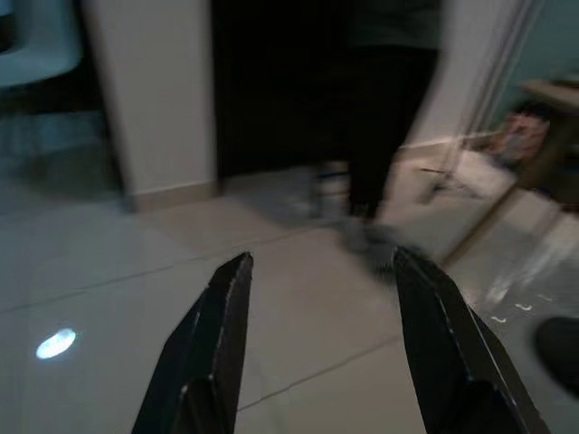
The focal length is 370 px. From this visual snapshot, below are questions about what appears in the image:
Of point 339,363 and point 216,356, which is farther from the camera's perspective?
point 339,363

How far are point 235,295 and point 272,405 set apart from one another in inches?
34.62

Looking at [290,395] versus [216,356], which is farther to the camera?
[290,395]

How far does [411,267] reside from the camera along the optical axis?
0.289ft

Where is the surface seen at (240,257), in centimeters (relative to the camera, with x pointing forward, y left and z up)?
(13.3, 1.9, -1.5)

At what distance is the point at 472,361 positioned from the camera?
0.225ft

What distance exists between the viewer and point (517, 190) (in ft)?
3.282

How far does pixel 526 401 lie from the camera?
0.064m

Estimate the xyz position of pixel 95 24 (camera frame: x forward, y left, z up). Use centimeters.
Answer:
(93.7, 50.4, 49.1)

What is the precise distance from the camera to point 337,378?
91.0 centimetres

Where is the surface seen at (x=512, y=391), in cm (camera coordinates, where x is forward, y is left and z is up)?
(6.4, -3.8, -3.1)

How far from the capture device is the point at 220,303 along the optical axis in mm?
78

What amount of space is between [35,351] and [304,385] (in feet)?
2.170

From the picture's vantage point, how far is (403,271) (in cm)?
9.2

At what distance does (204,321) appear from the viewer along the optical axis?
7.5 cm

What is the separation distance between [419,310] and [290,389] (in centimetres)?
89.3

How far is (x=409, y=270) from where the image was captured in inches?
3.48

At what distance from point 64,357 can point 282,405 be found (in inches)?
21.26
